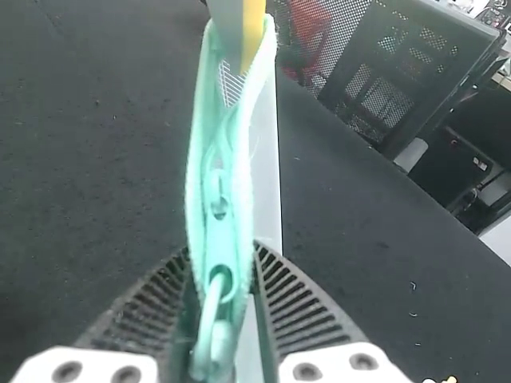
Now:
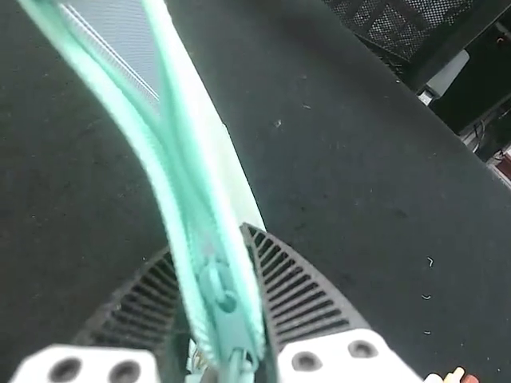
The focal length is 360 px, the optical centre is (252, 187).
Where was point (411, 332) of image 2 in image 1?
[403, 342]
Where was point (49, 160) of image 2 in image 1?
[83, 175]
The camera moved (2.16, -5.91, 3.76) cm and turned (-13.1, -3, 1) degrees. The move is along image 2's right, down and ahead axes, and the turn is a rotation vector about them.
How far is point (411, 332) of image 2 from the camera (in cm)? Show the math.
Same point in image 1: (403, 342)
Lens distortion: small
Without the rotation = (403, 342) rotated by (13.1, 3, -1) degrees = (417, 251)
Disparity in y = 251 - 332 = -81 px
Pixels from centre = 251 - 187 = 64 px
Depth = (focal length · move down - pixels from centre · move ahead) / disparity = (360 · (-5.91) - 64 · 3.76) / (-81) = (-2127.6 - 240.64) / (-81) = -2368.24 / (-81) = 29.2 cm
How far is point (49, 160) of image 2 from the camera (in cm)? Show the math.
Same point in image 1: (83, 175)
Lens distortion: small
Without the rotation = (83, 175) rotated by (13.1, 3, -1) degrees = (99, 95)
Disparity in y = 95 - 160 = -65 px
Pixels from centre = 95 - 187 = -92 px
Depth = (focal length · move down - pixels from centre · move ahead) / disparity = (360 · (-5.91) - (-92) · 3.76) / (-65) = (-2127.6 - (-345.92)) / (-65) = -1781.68 / (-65) = 27.4 cm
